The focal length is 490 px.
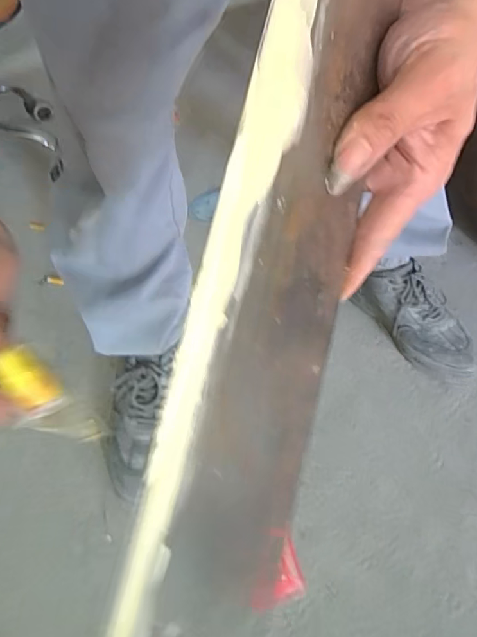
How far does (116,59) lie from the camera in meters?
0.373

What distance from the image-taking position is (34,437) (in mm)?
714

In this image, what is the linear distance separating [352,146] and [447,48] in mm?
57

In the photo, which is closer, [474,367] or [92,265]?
[92,265]

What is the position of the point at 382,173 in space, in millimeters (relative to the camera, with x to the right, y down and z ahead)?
(71, -74, 231)

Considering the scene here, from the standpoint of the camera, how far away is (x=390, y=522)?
626 mm

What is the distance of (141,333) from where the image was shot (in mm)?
604

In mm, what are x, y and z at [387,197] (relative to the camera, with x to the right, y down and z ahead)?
(73, -61, 230)

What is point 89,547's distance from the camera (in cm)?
62.3

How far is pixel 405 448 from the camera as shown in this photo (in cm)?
67.5

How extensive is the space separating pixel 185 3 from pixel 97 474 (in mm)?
558

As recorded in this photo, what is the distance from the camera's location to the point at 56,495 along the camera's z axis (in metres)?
0.672

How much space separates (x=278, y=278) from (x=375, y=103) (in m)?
0.090

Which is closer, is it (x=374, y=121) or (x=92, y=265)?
(x=374, y=121)

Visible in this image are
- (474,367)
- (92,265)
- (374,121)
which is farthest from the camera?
(474,367)

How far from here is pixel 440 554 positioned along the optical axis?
0.604m

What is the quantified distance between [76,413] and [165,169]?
0.920 feet

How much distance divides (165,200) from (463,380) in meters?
0.497

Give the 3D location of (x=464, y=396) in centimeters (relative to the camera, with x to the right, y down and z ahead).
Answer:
(32.7, 10.1, 71.3)

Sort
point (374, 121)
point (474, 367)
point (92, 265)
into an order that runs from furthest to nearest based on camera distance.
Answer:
point (474, 367) → point (92, 265) → point (374, 121)

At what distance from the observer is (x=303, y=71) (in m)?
0.177

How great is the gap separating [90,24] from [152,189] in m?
0.175
